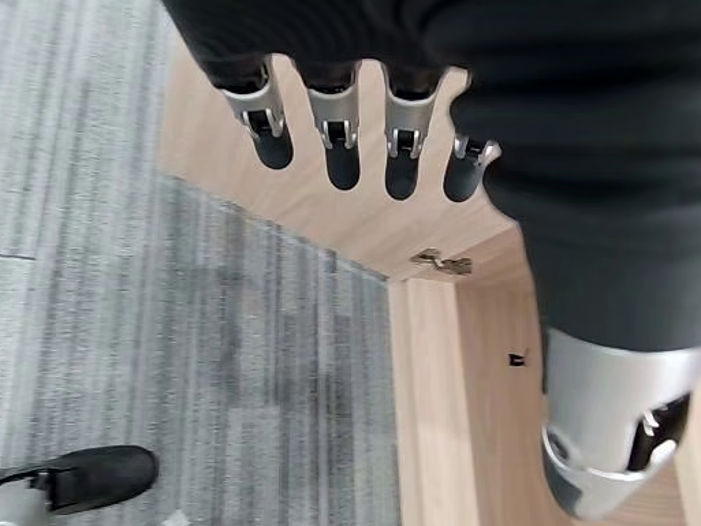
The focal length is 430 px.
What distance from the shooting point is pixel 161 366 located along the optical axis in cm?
56.3

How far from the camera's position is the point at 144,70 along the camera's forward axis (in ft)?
2.249

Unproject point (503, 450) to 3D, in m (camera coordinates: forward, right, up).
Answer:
(0.697, 0.264, -0.323)

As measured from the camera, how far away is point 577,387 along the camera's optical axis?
73 mm

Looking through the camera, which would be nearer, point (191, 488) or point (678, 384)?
point (678, 384)

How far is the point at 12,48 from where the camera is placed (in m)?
0.610

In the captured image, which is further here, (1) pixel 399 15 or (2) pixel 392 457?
(2) pixel 392 457

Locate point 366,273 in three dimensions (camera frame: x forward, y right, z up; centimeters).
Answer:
(76.0, 2.9, -2.0)

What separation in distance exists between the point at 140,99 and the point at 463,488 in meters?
0.770

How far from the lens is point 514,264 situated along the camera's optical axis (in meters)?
0.639

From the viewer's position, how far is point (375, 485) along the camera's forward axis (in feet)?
2.115

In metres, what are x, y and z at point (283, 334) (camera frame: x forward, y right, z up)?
(0.653, -0.103, -0.110)

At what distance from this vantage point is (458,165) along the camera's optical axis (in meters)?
0.159

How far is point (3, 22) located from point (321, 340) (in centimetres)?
60.7

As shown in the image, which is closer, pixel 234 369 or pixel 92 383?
pixel 92 383

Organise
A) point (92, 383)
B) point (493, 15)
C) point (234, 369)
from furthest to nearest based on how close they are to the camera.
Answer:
1. point (234, 369)
2. point (92, 383)
3. point (493, 15)

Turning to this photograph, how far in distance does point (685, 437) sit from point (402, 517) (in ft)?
1.476

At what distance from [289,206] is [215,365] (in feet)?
0.803

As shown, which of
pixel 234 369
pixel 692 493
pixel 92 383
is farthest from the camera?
pixel 234 369

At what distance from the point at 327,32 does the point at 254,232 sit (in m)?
0.623

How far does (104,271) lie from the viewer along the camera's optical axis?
1.870 feet

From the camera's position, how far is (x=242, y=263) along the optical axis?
0.659m

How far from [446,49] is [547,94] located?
0.016 m
